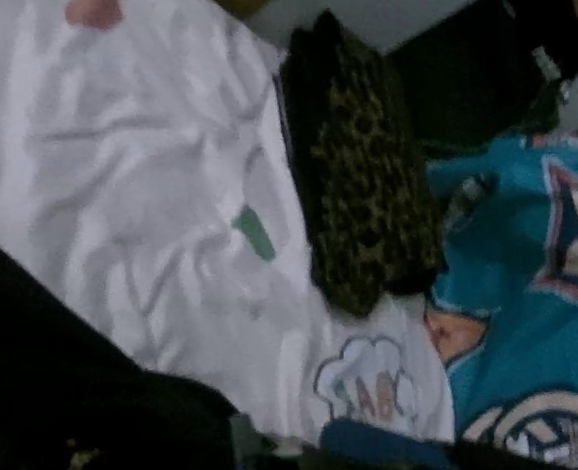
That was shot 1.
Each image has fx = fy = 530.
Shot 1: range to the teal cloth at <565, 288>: 49 cm
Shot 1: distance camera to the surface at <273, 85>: 55 cm
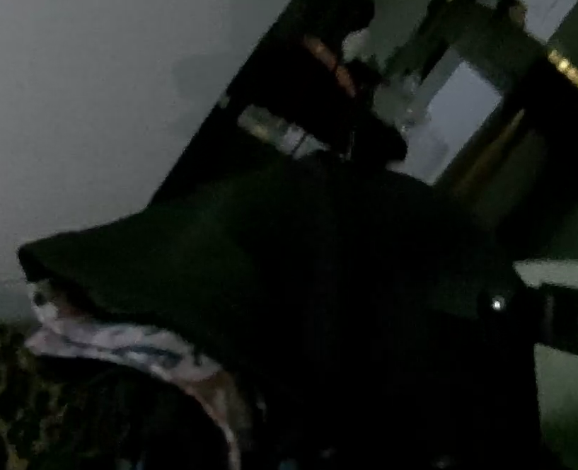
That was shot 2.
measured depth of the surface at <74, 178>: 39 cm
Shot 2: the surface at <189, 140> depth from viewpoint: 43 cm
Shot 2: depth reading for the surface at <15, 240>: 39 cm
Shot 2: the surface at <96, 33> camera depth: 33 cm
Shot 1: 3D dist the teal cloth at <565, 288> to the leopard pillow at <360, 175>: 25 cm
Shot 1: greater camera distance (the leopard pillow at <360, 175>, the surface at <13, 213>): the leopard pillow at <360, 175>
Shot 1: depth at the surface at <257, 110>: 51 cm
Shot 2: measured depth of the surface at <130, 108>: 38 cm
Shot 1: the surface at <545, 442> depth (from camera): 46 cm
